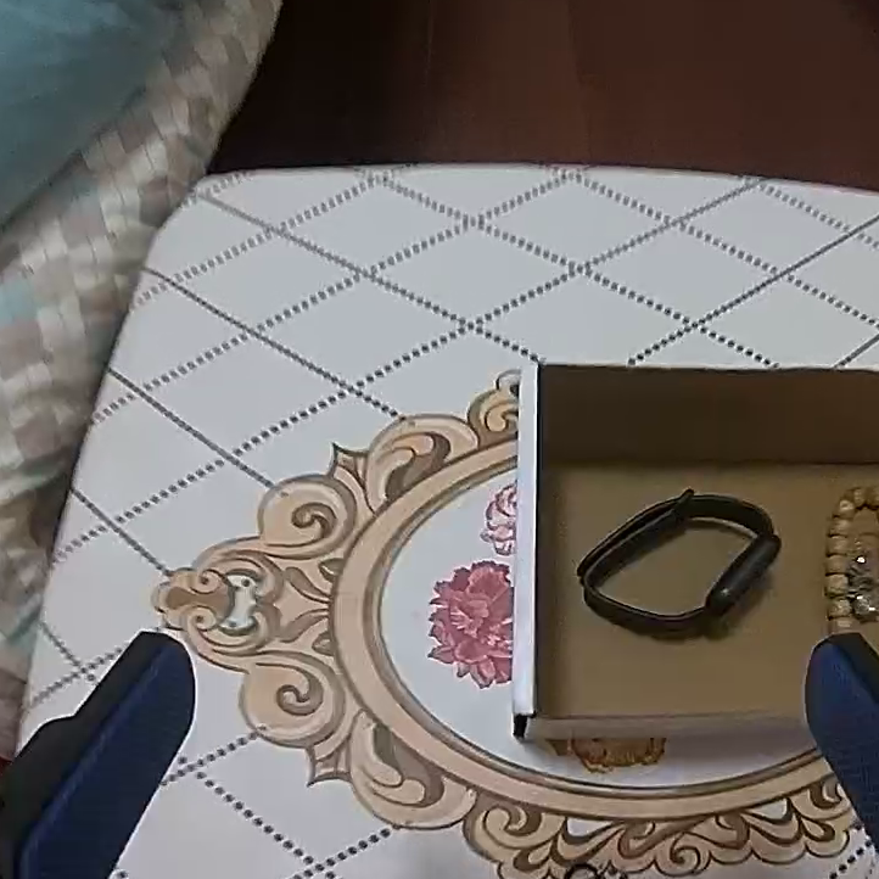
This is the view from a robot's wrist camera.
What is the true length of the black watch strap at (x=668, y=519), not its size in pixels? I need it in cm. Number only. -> 7.0
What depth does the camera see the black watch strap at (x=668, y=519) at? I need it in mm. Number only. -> 273
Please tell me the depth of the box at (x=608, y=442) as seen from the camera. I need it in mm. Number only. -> 286
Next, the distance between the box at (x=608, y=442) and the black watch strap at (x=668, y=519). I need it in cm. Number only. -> 3.8
